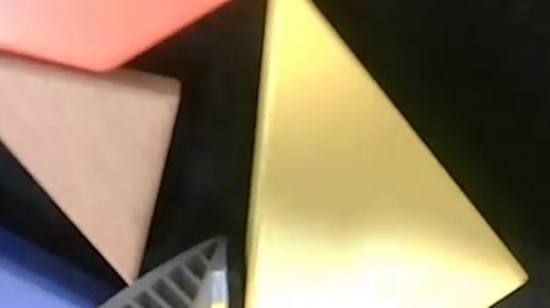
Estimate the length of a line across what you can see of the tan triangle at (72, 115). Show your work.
True size: about 2.2 cm
Edges: (21, 162), (126, 69)
Size in pixels = sqrt((126 - 21)^2 + (162 - 69)^2) = 140 px
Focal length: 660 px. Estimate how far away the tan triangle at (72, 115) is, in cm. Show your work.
Depth = focal length * true size / size in pixels = 660 * 2.2 / 140 = 10.4 cm
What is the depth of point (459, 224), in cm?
11.7
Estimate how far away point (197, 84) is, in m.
0.108
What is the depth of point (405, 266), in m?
0.119
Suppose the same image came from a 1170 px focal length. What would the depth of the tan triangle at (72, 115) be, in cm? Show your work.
Depth = focal length * true size / size in pixels = 1170 * 2.2 / 140 = 18.4 cm
